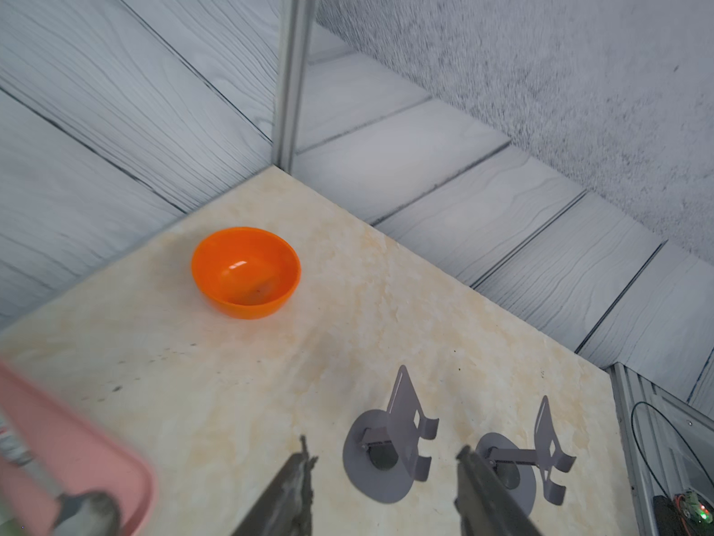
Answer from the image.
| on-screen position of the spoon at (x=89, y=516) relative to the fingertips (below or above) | below |
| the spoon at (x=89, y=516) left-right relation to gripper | left |
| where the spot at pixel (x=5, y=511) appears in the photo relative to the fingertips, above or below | below |
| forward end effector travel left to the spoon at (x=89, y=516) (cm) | 6.1 |
